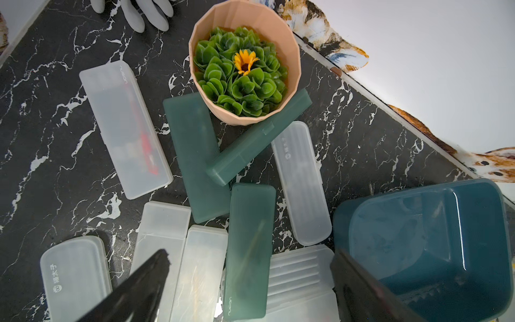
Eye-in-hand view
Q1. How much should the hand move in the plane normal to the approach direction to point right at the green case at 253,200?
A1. right 2 mm, down 89 mm

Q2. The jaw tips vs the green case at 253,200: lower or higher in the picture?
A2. lower

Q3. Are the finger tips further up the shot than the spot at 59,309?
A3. yes

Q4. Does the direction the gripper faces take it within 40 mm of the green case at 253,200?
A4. no

